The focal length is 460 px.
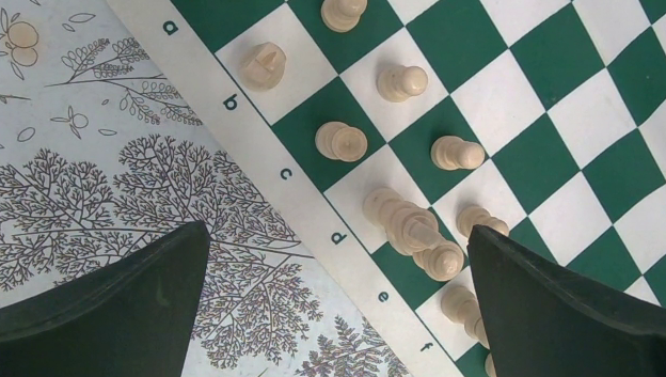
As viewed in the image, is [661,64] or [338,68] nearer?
[338,68]

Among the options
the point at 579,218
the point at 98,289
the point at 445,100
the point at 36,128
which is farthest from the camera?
the point at 579,218

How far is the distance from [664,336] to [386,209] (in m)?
0.131

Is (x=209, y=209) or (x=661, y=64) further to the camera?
(x=661, y=64)

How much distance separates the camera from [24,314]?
78 mm

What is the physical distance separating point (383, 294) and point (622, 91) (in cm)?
15.9

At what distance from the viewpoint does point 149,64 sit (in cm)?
18.4

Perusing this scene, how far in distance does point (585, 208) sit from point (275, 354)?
0.561ft

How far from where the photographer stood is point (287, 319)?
0.212 metres

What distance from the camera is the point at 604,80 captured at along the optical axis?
0.223 m

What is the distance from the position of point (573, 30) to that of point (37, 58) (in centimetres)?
23.5

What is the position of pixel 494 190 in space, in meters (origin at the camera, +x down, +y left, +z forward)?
(0.001, -0.079, 0.220)

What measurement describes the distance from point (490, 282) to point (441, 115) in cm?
10.2

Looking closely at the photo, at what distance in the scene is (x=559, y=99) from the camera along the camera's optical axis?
220 mm

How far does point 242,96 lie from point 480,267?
0.383 feet

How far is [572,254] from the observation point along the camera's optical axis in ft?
0.771

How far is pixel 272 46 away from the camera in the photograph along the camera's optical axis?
0.156 m

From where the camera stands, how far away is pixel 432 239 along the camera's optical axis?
161 mm

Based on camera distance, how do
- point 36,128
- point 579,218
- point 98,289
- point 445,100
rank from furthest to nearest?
point 579,218 → point 445,100 → point 36,128 → point 98,289

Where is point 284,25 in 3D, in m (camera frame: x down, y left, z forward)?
(-0.068, 0.020, 0.190)

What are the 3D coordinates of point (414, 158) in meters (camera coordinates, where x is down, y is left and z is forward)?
(-0.014, -0.038, 0.210)

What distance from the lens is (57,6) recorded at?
174 millimetres

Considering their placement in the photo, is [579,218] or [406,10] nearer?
[406,10]
